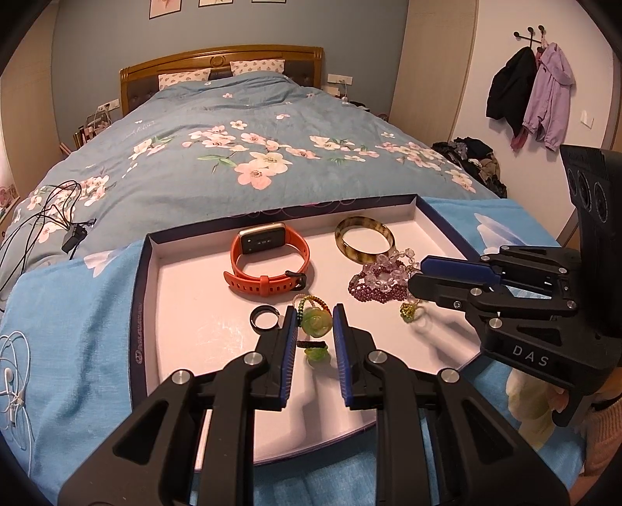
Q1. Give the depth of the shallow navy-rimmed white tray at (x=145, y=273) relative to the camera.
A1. 15.5 centimetres

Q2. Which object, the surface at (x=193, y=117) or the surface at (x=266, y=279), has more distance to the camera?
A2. The surface at (x=193, y=117)

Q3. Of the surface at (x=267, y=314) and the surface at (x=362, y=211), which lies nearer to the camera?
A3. The surface at (x=267, y=314)

